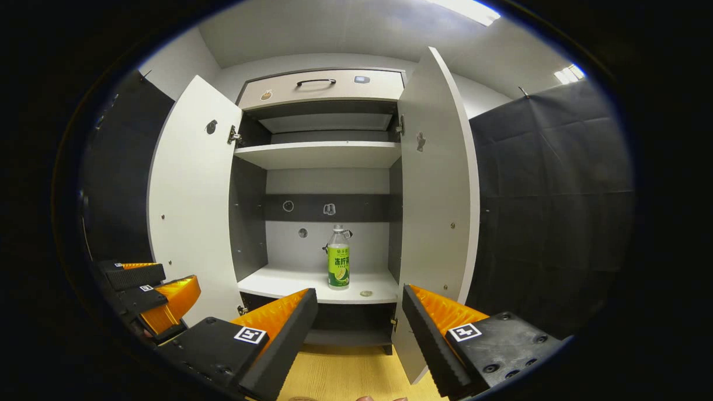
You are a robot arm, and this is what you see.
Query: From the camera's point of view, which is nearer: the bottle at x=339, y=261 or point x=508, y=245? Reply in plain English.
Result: Measured from the camera, the closer of the bottle at x=339, y=261 and point x=508, y=245 is the bottle at x=339, y=261.
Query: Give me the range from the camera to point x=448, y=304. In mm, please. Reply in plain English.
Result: Point x=448, y=304 is at a depth of 96 mm.
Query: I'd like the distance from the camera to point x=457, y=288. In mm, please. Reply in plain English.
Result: The distance between the camera and point x=457, y=288 comes out to 185 mm.
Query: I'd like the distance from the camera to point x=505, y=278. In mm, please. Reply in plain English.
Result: Point x=505, y=278 lies at roughly 705 mm from the camera.
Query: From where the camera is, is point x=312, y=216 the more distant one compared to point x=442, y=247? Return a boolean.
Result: true
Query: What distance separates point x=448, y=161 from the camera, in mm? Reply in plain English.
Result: The distance between the lens and point x=448, y=161 is 230 mm.
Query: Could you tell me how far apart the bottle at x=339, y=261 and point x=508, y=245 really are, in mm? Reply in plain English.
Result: The Euclidean distance from the bottle at x=339, y=261 to point x=508, y=245 measures 912 mm.
